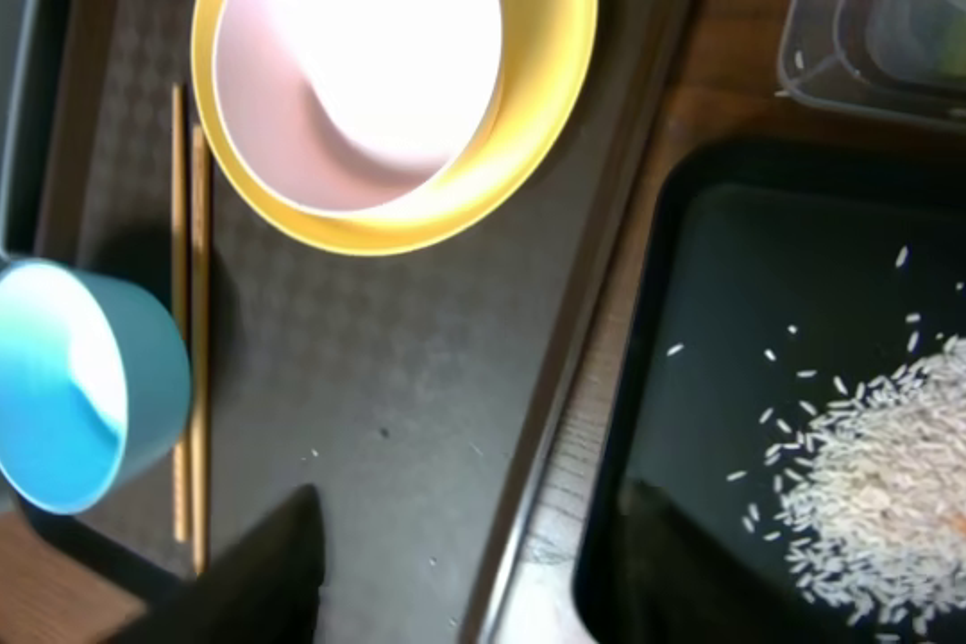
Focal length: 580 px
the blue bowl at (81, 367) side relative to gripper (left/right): left
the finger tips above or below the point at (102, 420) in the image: below
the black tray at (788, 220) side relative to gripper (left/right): right
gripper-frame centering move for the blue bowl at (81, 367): 8.7 in to the left, 3.6 in down
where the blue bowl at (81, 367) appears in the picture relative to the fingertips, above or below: above
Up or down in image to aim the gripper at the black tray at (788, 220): up
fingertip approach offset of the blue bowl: 8.5 in
